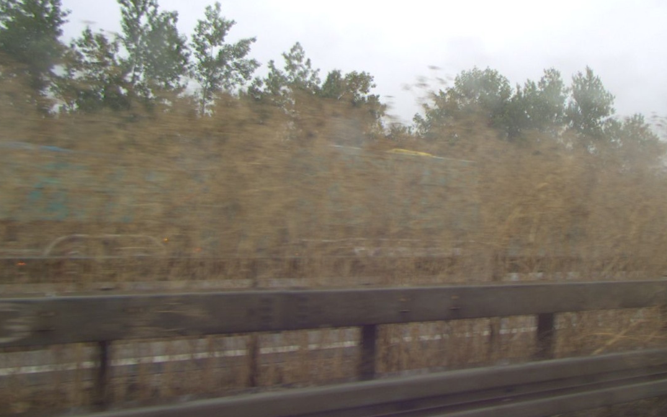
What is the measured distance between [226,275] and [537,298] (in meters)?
1.87

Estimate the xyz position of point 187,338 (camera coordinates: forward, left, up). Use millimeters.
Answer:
(2618, 615, -531)

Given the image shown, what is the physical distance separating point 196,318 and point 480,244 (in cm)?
174

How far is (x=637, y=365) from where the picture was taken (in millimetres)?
3674

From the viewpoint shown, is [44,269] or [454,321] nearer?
[44,269]

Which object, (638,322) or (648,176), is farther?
(648,176)

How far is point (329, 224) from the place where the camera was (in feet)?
10.9

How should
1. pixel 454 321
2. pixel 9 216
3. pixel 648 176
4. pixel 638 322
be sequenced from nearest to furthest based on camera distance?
pixel 9 216, pixel 454 321, pixel 638 322, pixel 648 176

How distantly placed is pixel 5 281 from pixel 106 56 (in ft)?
4.13

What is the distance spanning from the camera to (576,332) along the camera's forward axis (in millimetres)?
4135

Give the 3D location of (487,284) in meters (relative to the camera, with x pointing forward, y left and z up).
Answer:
(3.61, -0.93, -0.44)

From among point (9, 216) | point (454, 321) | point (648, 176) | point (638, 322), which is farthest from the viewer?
point (648, 176)

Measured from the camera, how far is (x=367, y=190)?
3.35 metres

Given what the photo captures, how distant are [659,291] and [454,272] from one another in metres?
1.49

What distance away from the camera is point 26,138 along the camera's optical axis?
9.94 feet

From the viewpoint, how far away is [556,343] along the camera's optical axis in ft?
12.3

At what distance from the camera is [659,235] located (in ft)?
15.5

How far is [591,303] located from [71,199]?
3.09 m

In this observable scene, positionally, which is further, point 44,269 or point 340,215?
point 340,215

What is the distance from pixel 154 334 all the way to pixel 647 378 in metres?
3.07

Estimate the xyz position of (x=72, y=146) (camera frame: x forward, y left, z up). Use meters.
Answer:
(3.76, 1.53, 0.35)

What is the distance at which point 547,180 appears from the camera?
454 cm

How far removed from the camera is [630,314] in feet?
15.2
